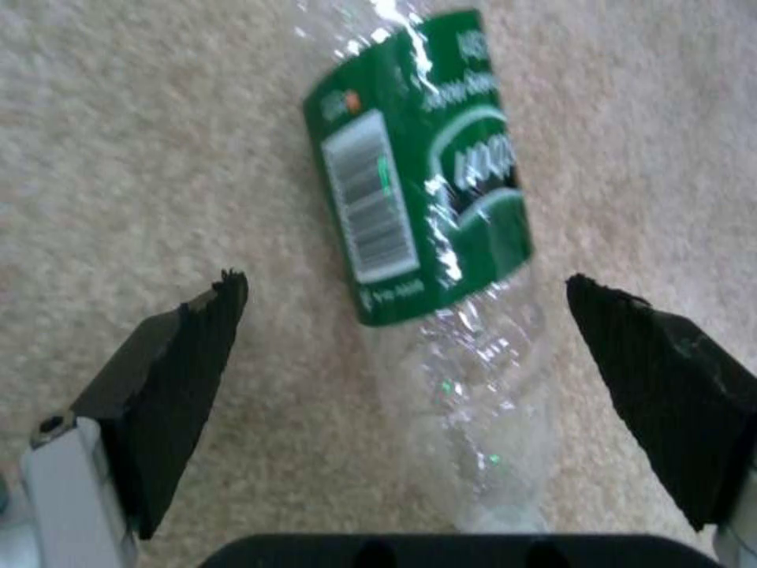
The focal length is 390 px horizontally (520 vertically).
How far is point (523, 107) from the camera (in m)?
0.200
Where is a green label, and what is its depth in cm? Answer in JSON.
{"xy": [406, 119], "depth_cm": 9.5}
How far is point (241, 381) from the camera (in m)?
0.127
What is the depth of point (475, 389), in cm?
10.6
